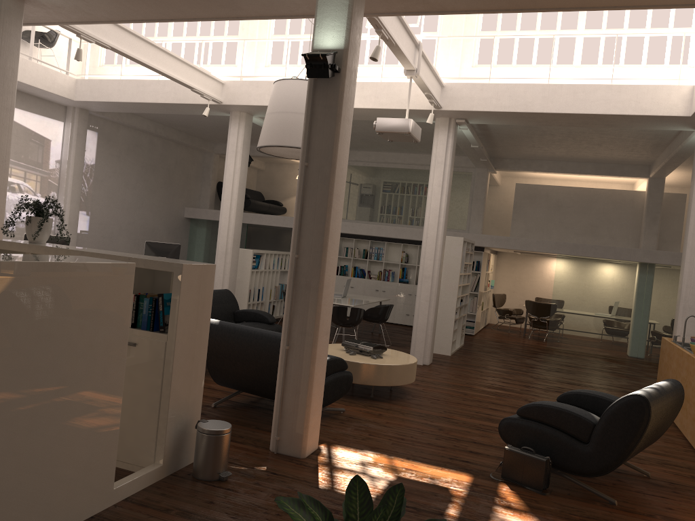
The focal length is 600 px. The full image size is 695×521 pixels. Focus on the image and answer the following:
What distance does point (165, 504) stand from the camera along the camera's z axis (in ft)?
15.9

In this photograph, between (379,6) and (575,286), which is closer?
(379,6)

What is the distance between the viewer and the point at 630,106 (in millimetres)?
10328

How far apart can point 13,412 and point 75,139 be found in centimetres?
1308

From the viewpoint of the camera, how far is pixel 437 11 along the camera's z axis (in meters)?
6.89

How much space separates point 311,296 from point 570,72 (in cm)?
830

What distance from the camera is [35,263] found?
12.4ft

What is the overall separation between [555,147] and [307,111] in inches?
435

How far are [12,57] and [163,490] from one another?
20.0 feet

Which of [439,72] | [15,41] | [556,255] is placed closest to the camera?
[15,41]

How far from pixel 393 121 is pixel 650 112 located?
462 cm

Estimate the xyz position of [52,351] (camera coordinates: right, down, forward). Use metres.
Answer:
(-1.95, 0.60, 3.98)

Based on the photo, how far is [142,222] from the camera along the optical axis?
18.5 meters

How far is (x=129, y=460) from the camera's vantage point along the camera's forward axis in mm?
5418

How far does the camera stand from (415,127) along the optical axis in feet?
30.3

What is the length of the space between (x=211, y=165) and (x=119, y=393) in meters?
17.4

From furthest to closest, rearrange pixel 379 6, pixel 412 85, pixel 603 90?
pixel 412 85 > pixel 603 90 > pixel 379 6

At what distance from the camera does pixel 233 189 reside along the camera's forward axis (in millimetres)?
13681

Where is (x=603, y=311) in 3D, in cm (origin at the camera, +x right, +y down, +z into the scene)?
(703, 139, 1651)

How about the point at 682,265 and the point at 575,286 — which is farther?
the point at 575,286

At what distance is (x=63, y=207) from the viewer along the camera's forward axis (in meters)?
15.2

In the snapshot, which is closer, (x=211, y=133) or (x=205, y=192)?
(x=211, y=133)

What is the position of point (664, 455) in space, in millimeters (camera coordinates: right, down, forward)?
(4034, 2481, 7653)
